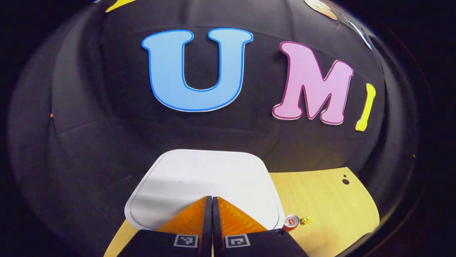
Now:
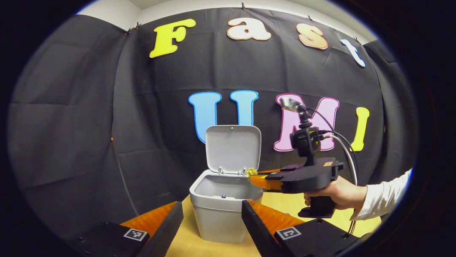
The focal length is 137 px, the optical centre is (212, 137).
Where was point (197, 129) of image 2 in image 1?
[152, 84]
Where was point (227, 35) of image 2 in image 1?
out of view
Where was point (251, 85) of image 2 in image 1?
[242, 25]
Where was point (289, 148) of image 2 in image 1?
[294, 116]
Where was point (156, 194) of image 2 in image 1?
[115, 180]
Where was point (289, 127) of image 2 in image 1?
[296, 86]
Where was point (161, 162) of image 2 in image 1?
[114, 137]
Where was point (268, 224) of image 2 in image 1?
on the gripper
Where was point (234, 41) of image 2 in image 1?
out of view
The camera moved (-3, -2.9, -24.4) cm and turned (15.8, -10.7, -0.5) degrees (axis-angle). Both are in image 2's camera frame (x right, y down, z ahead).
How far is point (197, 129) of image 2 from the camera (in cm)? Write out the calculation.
Same point in image 1: (152, 84)
Lens distortion: too large to triangulate
Depth: about 70.0 cm
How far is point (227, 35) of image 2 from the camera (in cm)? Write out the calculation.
Same point in image 1: out of view, so can't triangulate
Depth: about 55.6 cm
